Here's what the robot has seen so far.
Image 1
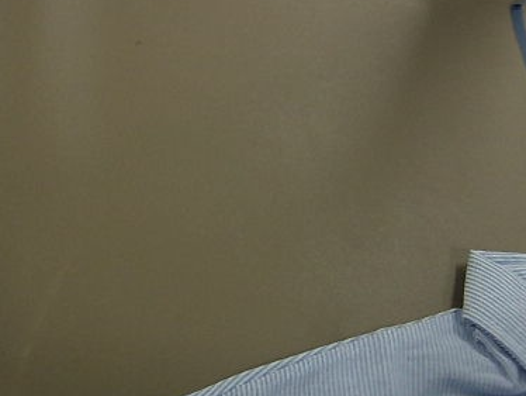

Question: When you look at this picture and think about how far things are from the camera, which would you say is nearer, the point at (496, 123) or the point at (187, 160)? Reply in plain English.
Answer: Looks like the point at (187, 160).

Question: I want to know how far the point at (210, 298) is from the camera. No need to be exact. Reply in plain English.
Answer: Roughly 342 millimeters.

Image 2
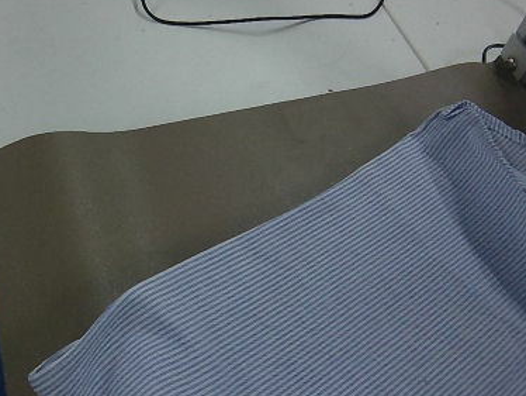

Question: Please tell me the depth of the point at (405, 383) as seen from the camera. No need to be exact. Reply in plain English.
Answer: It's 332 millimeters away.

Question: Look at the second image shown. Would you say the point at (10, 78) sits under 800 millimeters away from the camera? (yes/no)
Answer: yes

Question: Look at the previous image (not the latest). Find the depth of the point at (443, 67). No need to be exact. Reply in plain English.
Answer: About 464 millimeters from the camera.

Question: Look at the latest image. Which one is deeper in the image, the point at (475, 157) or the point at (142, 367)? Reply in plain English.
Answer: It's the point at (475, 157).

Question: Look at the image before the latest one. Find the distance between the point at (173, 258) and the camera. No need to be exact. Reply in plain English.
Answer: The depth is 348 millimeters.

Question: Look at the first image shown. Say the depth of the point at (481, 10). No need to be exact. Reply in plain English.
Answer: It's 501 millimeters away.

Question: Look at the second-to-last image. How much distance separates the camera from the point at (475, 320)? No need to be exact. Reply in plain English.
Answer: 364 millimeters or so.

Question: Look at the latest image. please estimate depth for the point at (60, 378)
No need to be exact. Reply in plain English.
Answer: Maybe 279 millimeters.

